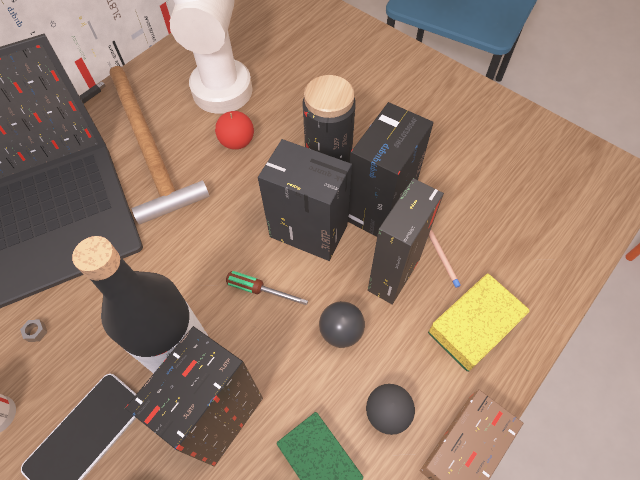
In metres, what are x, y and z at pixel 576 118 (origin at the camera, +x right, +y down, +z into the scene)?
(1.045, -0.495, 2.045)

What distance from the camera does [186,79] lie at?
35.00 inches

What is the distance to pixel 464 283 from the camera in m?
0.694

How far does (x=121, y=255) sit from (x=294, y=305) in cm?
25.6

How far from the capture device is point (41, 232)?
2.382ft

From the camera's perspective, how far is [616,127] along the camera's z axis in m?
2.019

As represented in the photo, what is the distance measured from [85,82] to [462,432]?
927 millimetres

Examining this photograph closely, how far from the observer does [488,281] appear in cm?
65.7

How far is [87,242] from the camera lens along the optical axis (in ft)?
1.272

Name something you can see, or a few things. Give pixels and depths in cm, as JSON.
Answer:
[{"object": "sponge", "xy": [477, 322], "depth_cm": 63.0}]

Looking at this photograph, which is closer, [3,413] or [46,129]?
[3,413]

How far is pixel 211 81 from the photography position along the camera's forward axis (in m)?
0.811

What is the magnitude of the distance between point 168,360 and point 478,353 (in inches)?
14.33

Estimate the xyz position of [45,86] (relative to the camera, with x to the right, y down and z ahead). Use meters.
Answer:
(-0.383, -0.214, 0.701)

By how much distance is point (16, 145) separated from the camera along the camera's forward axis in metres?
0.740

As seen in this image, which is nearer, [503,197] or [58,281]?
[58,281]

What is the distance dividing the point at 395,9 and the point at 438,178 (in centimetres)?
113.0
